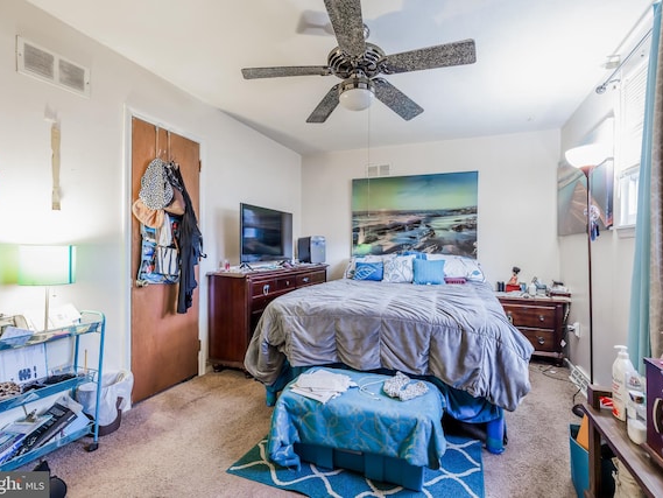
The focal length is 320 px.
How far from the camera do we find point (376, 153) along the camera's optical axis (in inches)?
173

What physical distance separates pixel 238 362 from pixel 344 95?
2.44m

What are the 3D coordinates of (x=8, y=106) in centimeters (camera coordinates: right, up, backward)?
(-177, 78, -180)

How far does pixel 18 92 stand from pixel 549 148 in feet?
15.3

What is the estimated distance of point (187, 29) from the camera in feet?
6.57

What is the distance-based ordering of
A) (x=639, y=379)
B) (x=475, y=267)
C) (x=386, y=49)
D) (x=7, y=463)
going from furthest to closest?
(x=475, y=267) > (x=386, y=49) > (x=7, y=463) > (x=639, y=379)

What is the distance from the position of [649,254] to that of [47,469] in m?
3.11

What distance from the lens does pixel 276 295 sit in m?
3.32

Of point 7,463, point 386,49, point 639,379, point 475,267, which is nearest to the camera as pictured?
point 639,379

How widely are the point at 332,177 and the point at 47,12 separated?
325 cm

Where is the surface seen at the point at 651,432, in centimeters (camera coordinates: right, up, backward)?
(102, -58, -98)

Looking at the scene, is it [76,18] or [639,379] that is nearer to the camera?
[639,379]

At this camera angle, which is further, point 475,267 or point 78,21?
point 475,267

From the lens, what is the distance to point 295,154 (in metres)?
4.69

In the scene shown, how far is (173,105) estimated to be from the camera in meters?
2.74

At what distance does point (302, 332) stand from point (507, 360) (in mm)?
1221

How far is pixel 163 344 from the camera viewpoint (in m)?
2.68

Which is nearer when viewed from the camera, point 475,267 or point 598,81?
point 598,81

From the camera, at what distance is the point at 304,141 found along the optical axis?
417 cm

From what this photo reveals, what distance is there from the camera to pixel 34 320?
6.08ft

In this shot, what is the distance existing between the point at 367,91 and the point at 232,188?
2.02 meters

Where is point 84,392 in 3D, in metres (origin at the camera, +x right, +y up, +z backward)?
(-1.55, -0.90, -2.04)

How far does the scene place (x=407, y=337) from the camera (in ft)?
6.19
